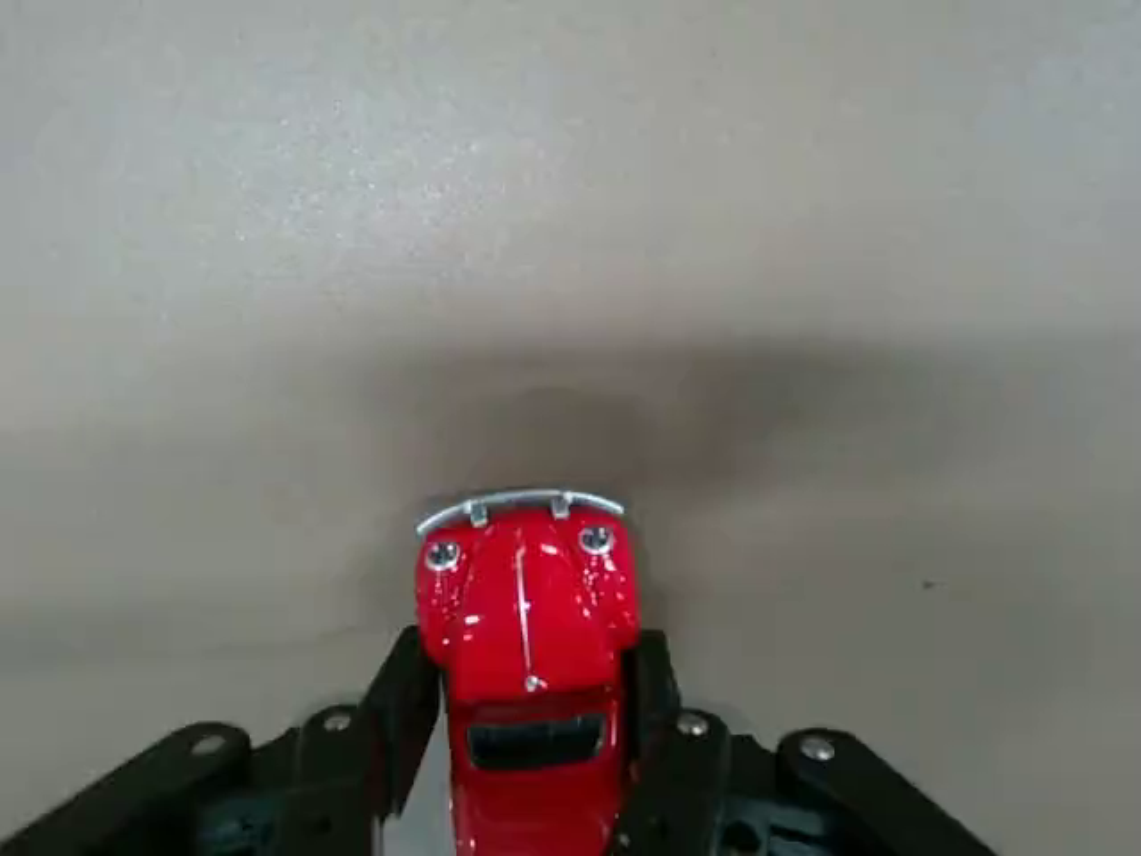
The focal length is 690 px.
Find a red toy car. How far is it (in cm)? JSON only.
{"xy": [525, 571], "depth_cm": 13.4}
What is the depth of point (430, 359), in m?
0.150
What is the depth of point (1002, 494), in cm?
15.4
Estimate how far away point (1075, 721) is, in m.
0.165
